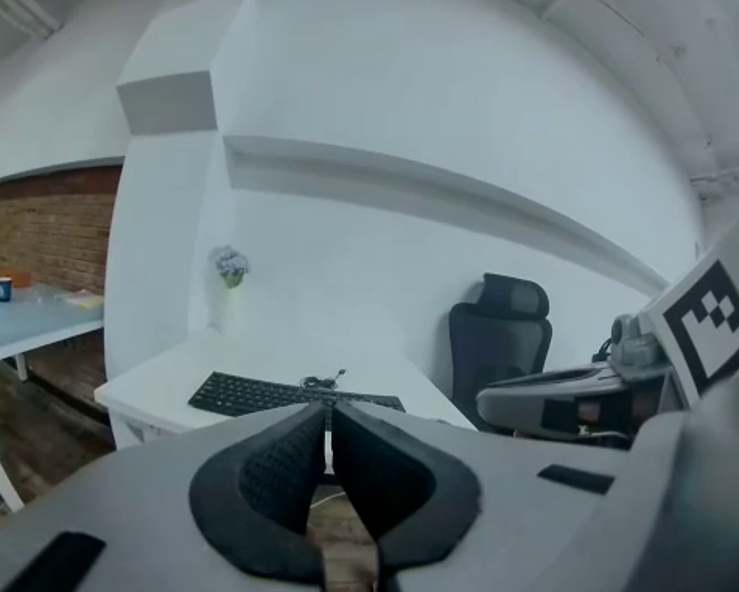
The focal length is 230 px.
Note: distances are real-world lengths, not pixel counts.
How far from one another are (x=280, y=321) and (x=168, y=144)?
0.798 metres

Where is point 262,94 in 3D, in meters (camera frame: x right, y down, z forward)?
(-0.358, -0.731, 0.618)

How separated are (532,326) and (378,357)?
2.296ft

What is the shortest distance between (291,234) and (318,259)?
142 millimetres

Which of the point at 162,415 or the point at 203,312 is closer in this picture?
the point at 162,415

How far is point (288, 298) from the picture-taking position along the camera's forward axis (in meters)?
0.868

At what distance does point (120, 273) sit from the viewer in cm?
55.3

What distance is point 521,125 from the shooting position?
2.780 feet

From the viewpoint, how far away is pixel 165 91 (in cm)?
42.1

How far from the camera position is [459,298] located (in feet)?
3.349

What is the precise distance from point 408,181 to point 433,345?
0.699 metres

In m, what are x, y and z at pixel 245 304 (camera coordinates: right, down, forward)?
(-0.483, 0.037, 0.833)

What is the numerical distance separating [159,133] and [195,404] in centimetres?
92.9

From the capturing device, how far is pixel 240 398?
40.5 centimetres

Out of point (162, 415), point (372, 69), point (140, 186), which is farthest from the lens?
point (372, 69)

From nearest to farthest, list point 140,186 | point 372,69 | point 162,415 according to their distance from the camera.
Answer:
point 162,415 → point 140,186 → point 372,69

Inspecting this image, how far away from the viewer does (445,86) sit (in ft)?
2.480

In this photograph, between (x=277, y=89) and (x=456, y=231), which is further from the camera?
(x=456, y=231)

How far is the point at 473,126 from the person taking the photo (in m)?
0.796

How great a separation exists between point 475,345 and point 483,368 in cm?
10.2

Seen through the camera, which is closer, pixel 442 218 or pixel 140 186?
pixel 140 186

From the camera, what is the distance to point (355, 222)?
0.896 metres

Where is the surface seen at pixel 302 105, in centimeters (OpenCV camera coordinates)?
(-21.1, -67.2, 65.6)
